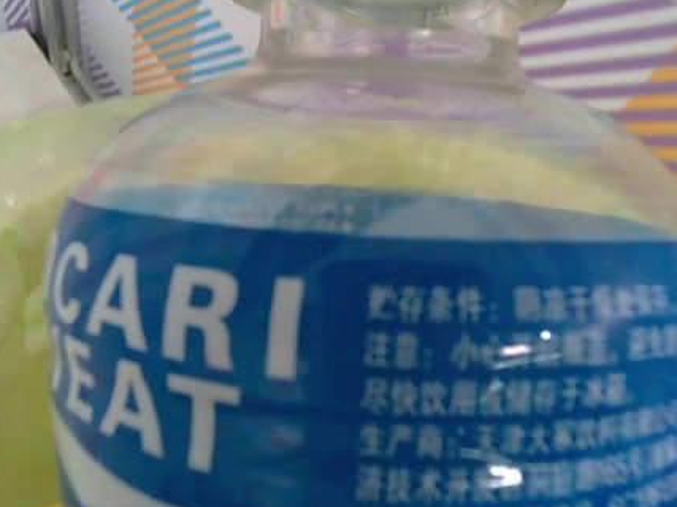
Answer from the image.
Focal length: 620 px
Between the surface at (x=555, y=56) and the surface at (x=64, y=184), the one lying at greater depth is the surface at (x=555, y=56).
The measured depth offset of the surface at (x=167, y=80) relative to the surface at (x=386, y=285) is 44.6 cm.
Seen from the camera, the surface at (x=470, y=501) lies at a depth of 4.8 cm.
